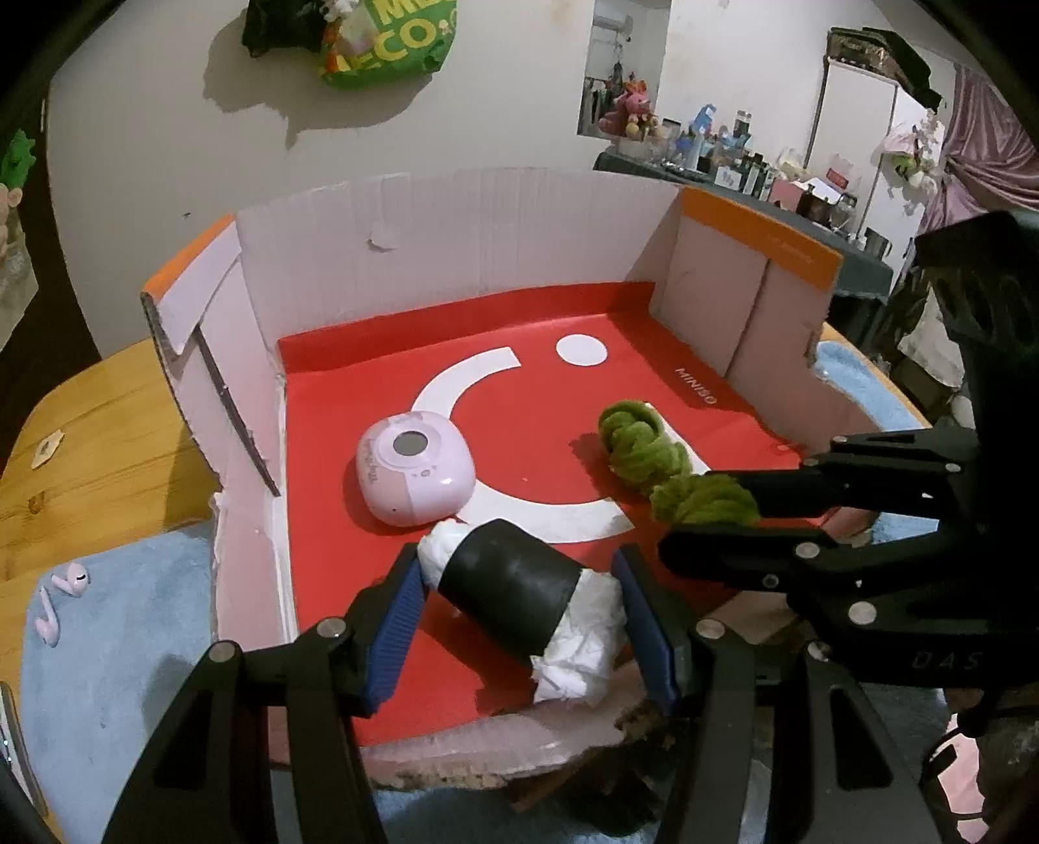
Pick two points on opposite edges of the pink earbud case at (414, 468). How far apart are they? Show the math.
Actual span: about 4.5 cm
Edges: (358, 484), (469, 453)
Apparent span = sqrt((469 - 358)^2 + (484 - 453)^2) = 115 px
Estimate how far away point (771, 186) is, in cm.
99.2
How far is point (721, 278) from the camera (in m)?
0.22
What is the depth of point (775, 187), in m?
1.00
